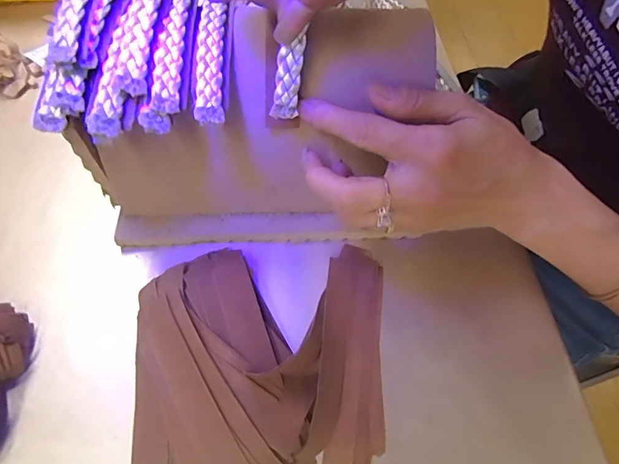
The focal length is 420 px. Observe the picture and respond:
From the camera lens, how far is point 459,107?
0.22 m

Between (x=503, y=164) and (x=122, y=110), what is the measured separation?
19.5 centimetres

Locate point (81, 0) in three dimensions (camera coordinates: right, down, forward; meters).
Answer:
(-0.108, -0.110, 0.205)

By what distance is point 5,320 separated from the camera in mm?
234

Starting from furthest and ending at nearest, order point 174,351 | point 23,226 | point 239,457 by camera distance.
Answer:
point 23,226
point 174,351
point 239,457

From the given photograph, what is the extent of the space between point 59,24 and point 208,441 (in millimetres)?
211

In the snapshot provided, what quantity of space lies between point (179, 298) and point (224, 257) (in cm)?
3.7

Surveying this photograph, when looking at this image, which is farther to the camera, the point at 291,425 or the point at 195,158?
the point at 195,158

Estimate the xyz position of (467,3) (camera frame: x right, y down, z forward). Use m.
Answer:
(0.615, -0.884, 1.641)

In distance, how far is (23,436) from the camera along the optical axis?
0.22m

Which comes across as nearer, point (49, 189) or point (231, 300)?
point (231, 300)

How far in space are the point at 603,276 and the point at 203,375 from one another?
0.24 meters

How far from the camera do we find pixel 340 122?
217 millimetres

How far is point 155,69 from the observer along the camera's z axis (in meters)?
0.21

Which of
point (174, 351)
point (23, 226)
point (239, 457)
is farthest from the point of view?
point (23, 226)

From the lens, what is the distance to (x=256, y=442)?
0.20 m

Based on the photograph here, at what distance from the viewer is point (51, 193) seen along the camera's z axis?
1.017 feet

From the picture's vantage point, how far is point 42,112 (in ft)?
0.67

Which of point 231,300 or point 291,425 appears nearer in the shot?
point 291,425

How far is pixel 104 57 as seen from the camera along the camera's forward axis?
204 millimetres

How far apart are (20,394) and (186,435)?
9.9 cm

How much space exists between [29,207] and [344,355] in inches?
9.72

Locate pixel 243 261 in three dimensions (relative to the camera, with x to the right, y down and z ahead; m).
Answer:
(-0.041, 0.018, 0.260)
